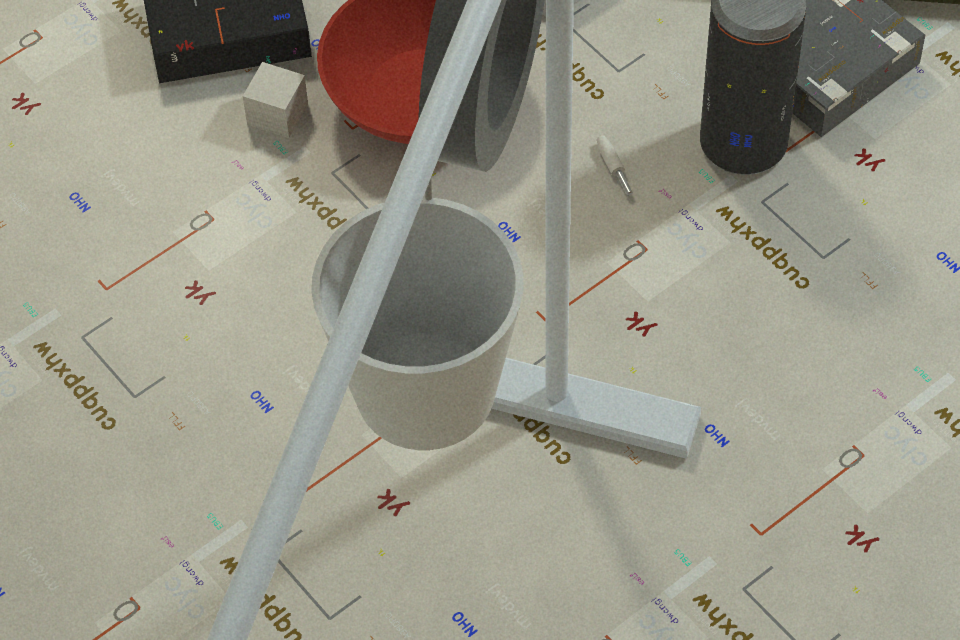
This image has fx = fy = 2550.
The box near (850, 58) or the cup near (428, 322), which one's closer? cup
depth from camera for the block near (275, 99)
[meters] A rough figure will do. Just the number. 1.5
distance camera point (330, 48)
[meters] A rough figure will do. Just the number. 1.5
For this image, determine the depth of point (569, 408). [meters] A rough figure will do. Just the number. 1.4
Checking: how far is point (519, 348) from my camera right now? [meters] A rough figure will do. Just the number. 1.5
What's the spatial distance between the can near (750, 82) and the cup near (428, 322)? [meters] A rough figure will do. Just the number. 0.5
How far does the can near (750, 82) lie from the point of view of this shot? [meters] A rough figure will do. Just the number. 1.4
